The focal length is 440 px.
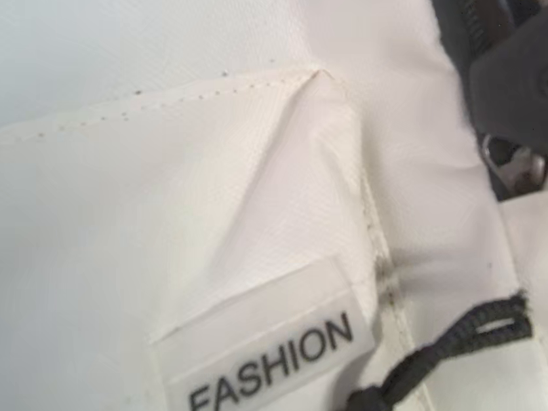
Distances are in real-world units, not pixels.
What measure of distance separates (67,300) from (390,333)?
7.0 cm

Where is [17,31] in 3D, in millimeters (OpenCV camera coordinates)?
(-47, -31, 89)

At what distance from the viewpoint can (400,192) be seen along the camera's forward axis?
10.5cm

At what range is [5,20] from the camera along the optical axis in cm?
8.9

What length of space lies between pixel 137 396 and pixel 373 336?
50 millimetres

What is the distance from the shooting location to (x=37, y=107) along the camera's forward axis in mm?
92

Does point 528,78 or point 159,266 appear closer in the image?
point 528,78

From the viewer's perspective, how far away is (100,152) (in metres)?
0.094

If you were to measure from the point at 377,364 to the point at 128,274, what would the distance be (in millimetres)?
58

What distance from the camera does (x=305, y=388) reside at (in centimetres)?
10.0

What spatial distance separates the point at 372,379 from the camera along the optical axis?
104mm

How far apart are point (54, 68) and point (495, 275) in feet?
0.337

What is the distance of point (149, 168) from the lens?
97mm

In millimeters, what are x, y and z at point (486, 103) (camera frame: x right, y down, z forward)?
(43, -19, 81)

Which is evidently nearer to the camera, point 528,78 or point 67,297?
point 528,78

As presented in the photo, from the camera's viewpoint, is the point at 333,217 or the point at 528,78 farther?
the point at 333,217

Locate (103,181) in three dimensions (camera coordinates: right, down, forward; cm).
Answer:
(-3.2, -0.5, 9.4)

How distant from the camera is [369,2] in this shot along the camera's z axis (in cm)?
9.2

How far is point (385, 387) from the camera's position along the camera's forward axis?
0.330 feet

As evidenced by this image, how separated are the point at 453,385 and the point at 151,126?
91mm

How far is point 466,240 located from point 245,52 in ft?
0.216
